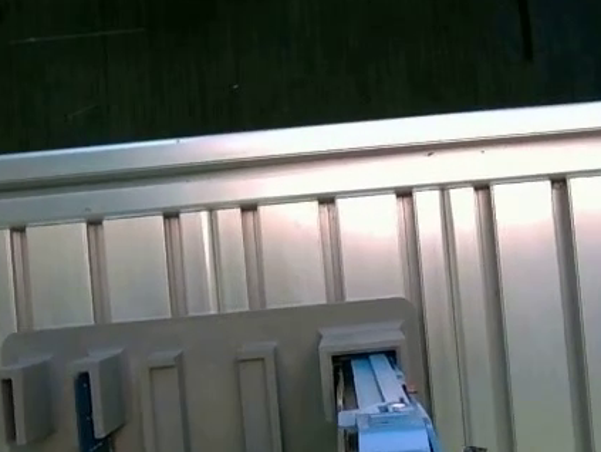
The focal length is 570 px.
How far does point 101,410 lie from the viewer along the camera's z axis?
0.851 feet

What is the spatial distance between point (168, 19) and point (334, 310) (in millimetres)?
1009

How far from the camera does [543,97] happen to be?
1.084 m

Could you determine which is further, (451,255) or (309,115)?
(309,115)

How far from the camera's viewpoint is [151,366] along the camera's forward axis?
0.891 ft

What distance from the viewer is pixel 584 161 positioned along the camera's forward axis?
0.276m

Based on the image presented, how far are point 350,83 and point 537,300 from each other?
88.9cm

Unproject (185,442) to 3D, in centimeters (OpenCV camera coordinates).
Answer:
(-5.5, 10.4, 27.2)

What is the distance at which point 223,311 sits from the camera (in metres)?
0.286

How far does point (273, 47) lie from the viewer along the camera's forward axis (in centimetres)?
112.1

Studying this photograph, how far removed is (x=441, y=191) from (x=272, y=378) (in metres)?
0.125

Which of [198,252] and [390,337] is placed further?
[198,252]

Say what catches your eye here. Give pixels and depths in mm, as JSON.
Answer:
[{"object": "holder", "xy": [205, 343], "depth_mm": 279}]

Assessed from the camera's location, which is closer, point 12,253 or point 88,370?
point 88,370

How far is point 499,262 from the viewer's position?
0.277 meters

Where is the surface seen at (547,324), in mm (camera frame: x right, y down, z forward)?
(125, 50, 273)

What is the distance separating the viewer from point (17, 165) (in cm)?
29.9

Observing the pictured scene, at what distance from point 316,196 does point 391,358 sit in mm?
93
